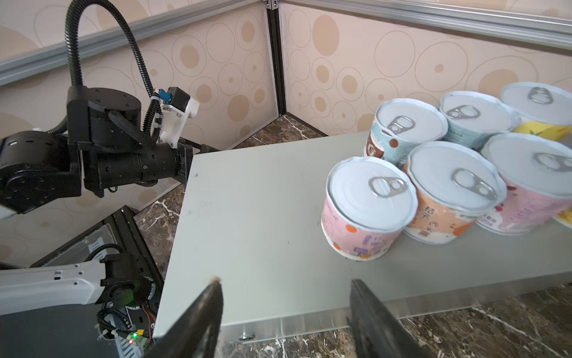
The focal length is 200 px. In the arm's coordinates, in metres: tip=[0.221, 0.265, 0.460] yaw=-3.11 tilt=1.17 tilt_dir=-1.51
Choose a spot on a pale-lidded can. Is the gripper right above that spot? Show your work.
Pale-lidded can: pixel (479, 117)
Going straight down, the gripper lands at: (293, 322)
Gap right in the image: about 0.213 m
Gap up in the image: about 0.164 m
Image right, in the arm's axes = (cos(yaw), sin(yaw)) = (cos(-3.11), sin(-3.11)) = (-1.000, -0.032)
Image up, in the arm's axes = (-sin(yaw), cos(yaw)) = (0.032, -1.000)
Move = gap right * image right + gap up * image up = 0.213 * (-1.000, -0.032) + 0.164 * (0.032, -1.000) = (-0.208, -0.171) m
New position = tip + move = (0.221, 0.265) + (-0.208, -0.171) = (0.013, 0.094) m
Length of the move = sqrt((-0.208)^2 + (-0.171)^2) = 0.269 m
Lined up (within 0.02 m)? 0.269 >= 0.02, so no
